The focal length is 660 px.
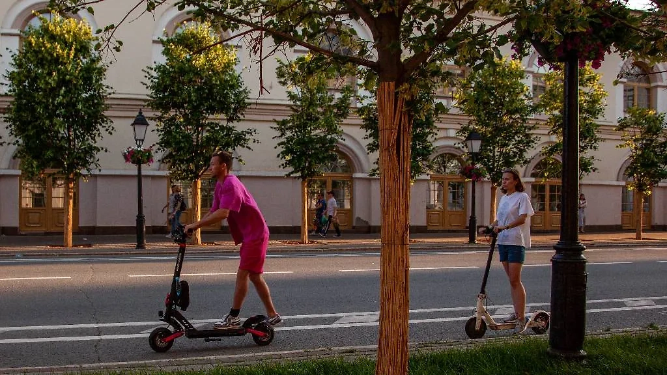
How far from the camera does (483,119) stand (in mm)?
23766

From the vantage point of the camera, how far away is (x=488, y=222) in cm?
2920

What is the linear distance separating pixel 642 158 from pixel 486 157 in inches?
264

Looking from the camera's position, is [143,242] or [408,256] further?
[143,242]

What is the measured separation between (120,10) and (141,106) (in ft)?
12.5

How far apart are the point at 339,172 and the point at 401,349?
76.5 ft

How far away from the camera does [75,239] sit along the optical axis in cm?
2247

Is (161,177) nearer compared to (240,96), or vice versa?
(240,96)

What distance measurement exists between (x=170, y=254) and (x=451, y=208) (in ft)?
49.3

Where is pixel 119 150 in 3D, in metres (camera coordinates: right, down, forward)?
(-7.85, -1.37, 24.20)

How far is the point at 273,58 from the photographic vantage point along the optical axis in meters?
26.8

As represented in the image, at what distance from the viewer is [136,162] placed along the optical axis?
1928 centimetres

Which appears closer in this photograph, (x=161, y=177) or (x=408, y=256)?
(x=408, y=256)

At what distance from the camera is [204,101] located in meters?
19.8

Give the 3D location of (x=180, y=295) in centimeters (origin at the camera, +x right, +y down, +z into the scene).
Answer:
(-144, 102, 619)

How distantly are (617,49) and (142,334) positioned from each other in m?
5.44

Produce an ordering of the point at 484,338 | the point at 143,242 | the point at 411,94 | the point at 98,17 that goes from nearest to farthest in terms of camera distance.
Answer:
the point at 411,94
the point at 484,338
the point at 143,242
the point at 98,17

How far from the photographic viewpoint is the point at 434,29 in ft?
13.1

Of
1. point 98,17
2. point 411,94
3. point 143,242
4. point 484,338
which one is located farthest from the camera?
point 98,17

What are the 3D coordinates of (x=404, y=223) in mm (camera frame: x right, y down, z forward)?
(406, 207, 3787)

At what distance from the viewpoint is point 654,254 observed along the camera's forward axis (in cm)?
1870

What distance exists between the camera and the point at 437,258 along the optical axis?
53.1 ft

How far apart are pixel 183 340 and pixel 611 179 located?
2894cm
